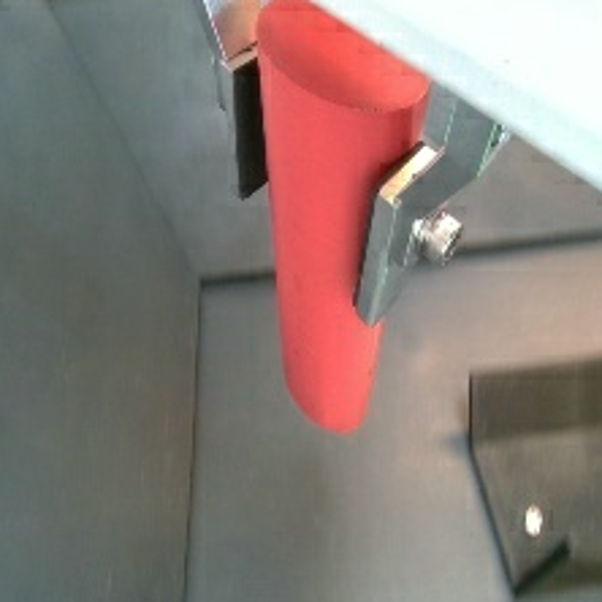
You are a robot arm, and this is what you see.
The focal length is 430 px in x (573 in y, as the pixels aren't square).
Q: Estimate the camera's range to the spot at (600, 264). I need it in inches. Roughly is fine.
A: 16
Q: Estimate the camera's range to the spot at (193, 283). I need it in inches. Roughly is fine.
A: 15
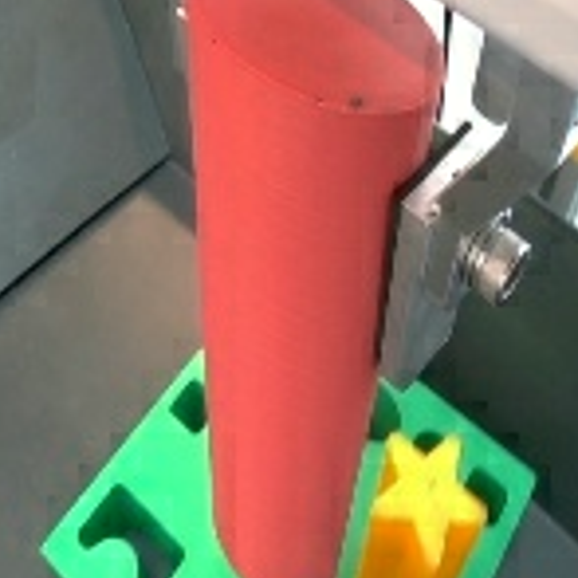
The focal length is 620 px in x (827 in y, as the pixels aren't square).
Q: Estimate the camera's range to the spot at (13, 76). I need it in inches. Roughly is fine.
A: 22
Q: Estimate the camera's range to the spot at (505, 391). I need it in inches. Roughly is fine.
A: 17
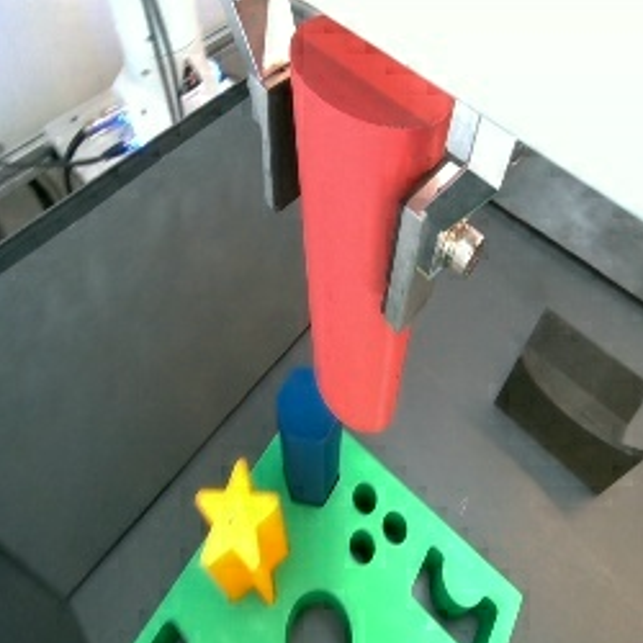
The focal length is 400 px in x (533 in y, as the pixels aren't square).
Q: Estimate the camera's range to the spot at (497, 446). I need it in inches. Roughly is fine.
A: 17
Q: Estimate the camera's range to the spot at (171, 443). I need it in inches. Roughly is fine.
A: 16
